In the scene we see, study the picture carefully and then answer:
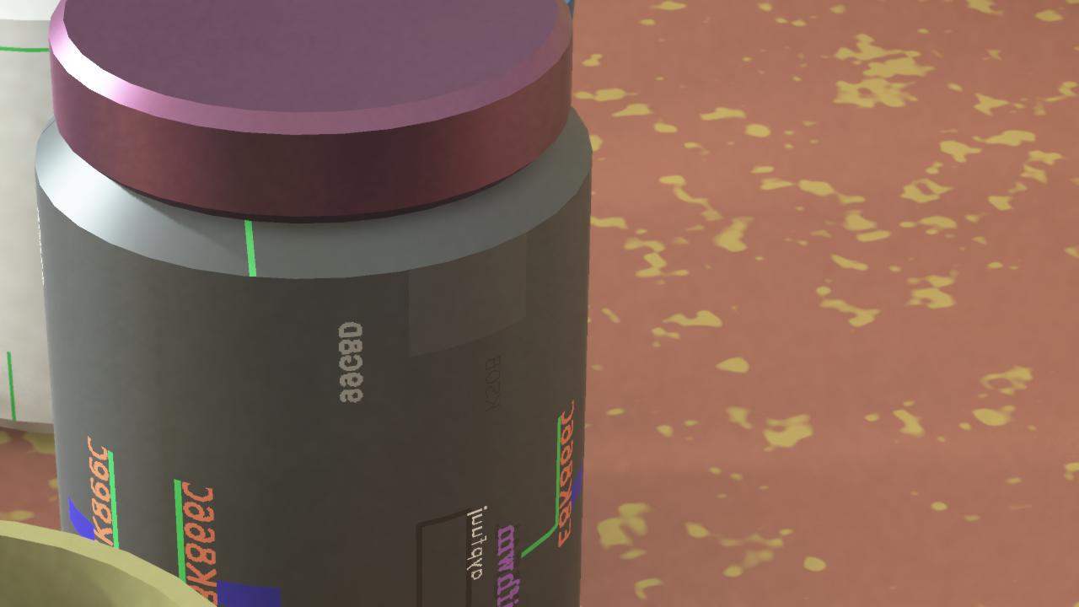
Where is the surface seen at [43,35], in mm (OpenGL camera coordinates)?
(-85, 46, -511)

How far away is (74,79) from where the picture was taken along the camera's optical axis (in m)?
0.370

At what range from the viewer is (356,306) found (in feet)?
1.199

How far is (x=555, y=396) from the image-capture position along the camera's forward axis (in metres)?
0.393

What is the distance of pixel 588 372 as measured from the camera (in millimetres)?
580

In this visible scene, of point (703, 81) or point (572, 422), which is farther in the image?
point (703, 81)

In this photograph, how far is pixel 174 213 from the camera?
368 mm

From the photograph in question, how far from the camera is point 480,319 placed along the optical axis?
374 mm

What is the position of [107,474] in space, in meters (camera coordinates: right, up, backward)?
(-0.056, -0.022, -0.389)

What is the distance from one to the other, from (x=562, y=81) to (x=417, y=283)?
0.112 ft

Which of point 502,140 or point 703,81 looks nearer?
point 502,140

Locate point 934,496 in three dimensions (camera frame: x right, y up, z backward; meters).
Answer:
(0.072, -0.035, -0.543)

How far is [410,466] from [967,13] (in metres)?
0.388

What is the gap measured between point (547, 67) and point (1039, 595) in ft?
0.605

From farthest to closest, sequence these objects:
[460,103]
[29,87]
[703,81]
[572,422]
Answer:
[703,81] > [29,87] > [572,422] > [460,103]

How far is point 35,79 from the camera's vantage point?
0.515 meters

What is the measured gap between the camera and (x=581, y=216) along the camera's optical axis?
0.389 metres

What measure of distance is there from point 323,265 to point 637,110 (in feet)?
1.075

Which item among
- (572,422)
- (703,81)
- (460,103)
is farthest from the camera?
(703,81)

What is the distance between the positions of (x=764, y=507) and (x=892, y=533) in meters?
0.024

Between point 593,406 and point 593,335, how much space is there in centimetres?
2.8

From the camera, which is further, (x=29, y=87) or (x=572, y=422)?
(x=29, y=87)

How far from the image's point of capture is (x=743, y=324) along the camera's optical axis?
59.8 cm
